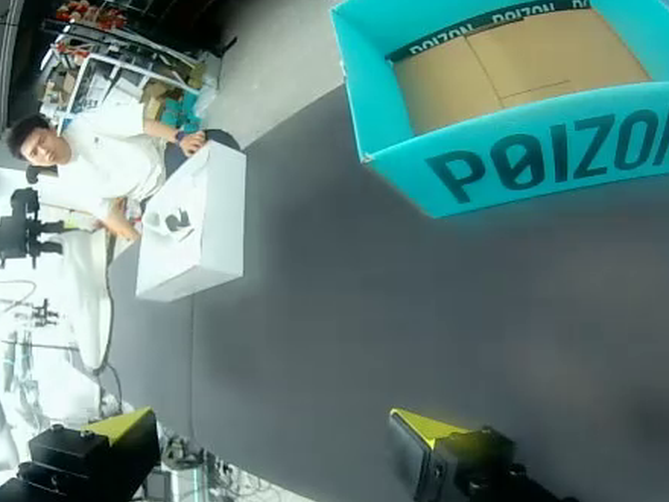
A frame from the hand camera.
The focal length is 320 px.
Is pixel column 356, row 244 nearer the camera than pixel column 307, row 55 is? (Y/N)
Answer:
Y.
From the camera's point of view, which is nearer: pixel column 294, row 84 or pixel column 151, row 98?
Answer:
Pixel column 294, row 84, by the look of it.
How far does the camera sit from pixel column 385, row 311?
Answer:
The depth is 40.7 cm.
